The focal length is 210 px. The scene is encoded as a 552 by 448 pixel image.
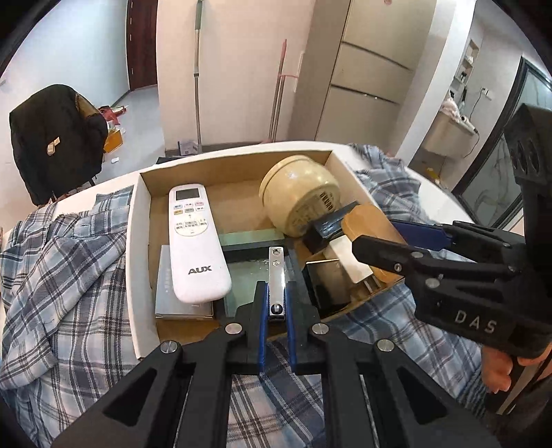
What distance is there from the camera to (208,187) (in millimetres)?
235

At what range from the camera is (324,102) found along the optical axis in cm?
93.4

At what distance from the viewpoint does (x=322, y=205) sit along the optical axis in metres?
0.190

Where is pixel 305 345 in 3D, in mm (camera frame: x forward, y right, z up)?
(73, 11, -43)

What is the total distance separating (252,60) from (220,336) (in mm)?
1449

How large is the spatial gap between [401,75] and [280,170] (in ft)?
4.059

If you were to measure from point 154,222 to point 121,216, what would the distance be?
0.164ft

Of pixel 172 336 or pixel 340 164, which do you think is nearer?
pixel 172 336

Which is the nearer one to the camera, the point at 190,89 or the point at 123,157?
the point at 190,89

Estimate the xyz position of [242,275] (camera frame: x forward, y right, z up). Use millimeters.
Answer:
(167, -27, -34)

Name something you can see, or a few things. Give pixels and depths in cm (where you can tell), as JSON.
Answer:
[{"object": "metal nail clipper", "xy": [276, 276], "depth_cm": 12.4}, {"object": "white adapter", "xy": [347, 258]}, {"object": "plaid cloth", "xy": [66, 276]}, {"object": "cardboard box", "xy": [138, 261], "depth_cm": 14.9}, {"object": "white AUX remote", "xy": [196, 241], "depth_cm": 15.7}, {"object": "grey flat case", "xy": [166, 293], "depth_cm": 14.4}]

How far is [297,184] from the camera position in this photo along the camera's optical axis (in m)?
0.168

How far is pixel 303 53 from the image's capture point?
1.012 meters

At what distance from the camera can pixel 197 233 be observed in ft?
0.533

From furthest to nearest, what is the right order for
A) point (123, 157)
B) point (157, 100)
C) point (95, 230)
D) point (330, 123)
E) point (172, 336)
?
1. point (157, 100)
2. point (123, 157)
3. point (330, 123)
4. point (95, 230)
5. point (172, 336)

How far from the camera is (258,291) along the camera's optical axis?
109mm

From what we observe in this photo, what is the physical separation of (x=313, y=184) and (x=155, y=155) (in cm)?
172.9

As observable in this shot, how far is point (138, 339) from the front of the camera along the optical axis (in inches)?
4.13
